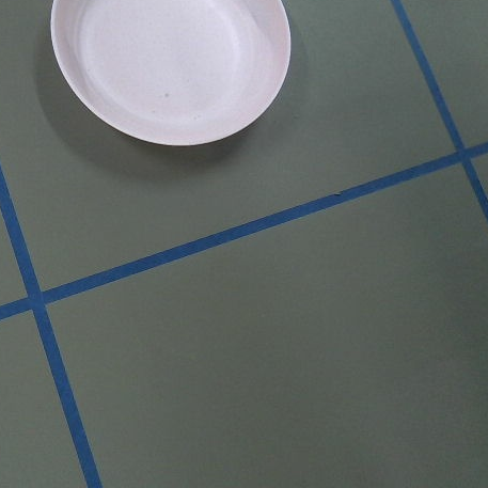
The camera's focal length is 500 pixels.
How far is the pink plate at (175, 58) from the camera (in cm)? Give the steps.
Actual size ≈ 19.2 cm
Edges: (58, 60), (288, 60)
Size in the image = 288 − 58 = 230 px
Depth = focal length × actual size ÷ size in the image = 500 × 19.2 ÷ 230 = 41.7 cm
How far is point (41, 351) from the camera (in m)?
0.378
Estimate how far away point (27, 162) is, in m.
0.400
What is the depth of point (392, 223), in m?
0.439
